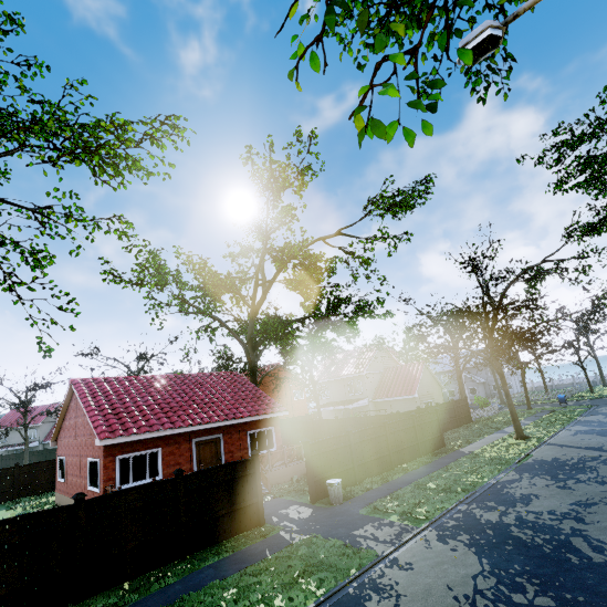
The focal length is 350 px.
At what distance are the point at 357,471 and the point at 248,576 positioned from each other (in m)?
8.75

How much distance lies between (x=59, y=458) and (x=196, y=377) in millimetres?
9310

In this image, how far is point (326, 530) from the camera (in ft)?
37.8

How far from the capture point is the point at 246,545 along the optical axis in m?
11.2

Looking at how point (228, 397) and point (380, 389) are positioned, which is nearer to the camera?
point (228, 397)

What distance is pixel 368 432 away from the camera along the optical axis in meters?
18.1

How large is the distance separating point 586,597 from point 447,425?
81.6 ft

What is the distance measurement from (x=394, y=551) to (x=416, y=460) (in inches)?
455

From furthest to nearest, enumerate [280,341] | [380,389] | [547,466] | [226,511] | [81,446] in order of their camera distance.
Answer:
[380,389] > [280,341] > [81,446] > [547,466] > [226,511]

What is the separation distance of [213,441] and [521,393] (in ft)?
214

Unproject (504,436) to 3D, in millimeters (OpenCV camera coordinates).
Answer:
(14288, 9485, 24436)

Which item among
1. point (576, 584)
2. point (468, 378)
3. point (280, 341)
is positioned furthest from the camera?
point (468, 378)

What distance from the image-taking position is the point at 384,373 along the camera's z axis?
40.5 meters

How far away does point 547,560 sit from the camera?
26.3 ft

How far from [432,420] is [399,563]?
15.2 meters

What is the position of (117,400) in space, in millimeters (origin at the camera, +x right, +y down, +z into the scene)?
(-9649, 5135, 18400)

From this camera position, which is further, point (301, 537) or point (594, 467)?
point (594, 467)

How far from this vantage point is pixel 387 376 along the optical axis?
3976cm

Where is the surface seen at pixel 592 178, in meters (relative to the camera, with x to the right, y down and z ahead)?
(24.11, -10.31, 29.55)

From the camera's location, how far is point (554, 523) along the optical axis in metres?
9.87

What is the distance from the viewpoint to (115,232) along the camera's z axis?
18.9 m

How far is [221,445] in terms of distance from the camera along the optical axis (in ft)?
62.8

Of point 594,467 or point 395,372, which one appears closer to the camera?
point 594,467
